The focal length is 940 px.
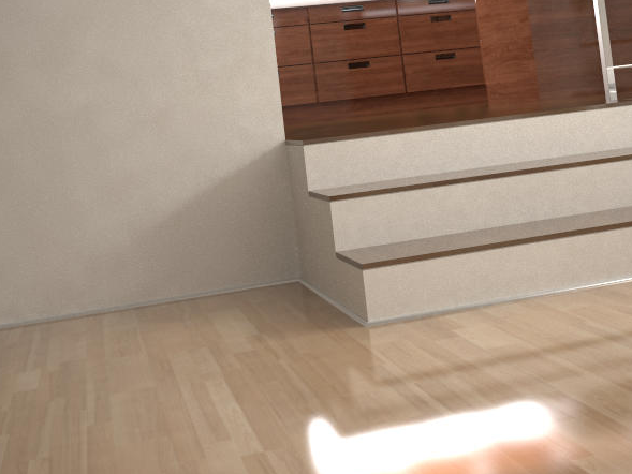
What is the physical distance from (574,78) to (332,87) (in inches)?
73.9

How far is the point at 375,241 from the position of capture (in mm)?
2634

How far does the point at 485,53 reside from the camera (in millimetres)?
5152

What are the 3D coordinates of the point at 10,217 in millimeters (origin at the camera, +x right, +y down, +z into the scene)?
(-918, -63, 2876)

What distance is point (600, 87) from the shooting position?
15.4 feet

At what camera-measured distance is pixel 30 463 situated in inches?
67.1

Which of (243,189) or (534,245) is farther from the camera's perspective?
(243,189)

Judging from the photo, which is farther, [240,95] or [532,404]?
[240,95]

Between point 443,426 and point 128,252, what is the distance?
157cm

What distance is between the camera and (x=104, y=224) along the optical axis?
2.94 meters

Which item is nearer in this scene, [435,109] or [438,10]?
[435,109]

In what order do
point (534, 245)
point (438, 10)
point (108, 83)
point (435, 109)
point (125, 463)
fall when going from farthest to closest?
point (438, 10) > point (435, 109) > point (108, 83) > point (534, 245) > point (125, 463)

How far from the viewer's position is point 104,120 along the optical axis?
2.91m

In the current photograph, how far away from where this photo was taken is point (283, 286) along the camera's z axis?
3.03 meters

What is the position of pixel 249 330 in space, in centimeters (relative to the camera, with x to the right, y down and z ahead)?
(-17, 23, 249)

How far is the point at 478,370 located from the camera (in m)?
1.92

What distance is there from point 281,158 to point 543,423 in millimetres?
1627

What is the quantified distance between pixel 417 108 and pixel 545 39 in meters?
1.74

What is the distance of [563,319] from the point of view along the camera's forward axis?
2228mm

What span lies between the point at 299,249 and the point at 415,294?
73cm

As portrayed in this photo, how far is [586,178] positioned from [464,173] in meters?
0.36

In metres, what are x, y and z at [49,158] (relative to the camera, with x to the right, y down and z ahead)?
(-0.81, -0.24, 2.88)

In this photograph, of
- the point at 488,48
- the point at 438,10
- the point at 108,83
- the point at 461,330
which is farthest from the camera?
the point at 438,10
